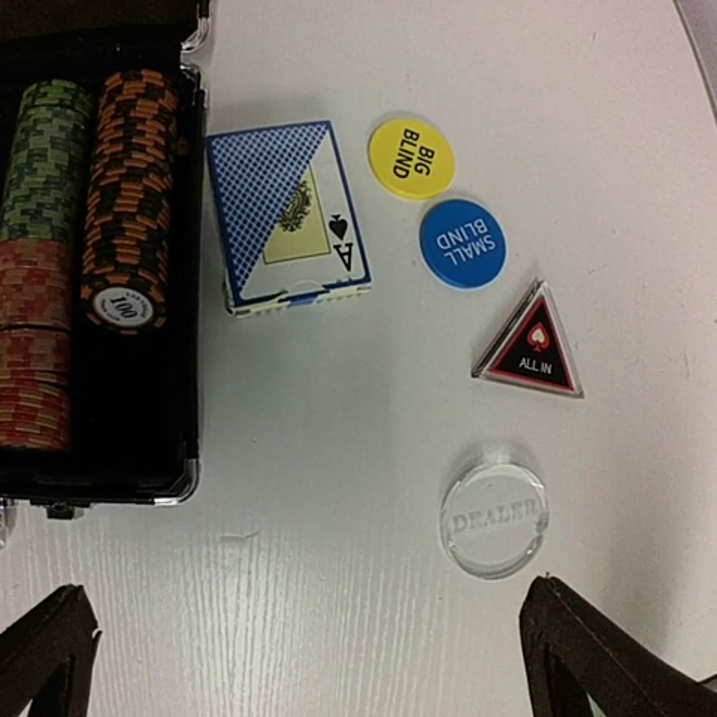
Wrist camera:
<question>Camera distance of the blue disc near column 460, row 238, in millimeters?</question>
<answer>~263 millimeters</answer>
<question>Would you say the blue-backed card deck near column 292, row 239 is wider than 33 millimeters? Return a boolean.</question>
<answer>True</answer>
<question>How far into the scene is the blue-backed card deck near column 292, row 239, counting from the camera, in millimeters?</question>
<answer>~233 millimeters</answer>
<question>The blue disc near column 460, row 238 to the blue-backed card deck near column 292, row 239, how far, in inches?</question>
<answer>~4 inches</answer>
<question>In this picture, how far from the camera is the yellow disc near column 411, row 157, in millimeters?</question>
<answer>~265 millimeters</answer>
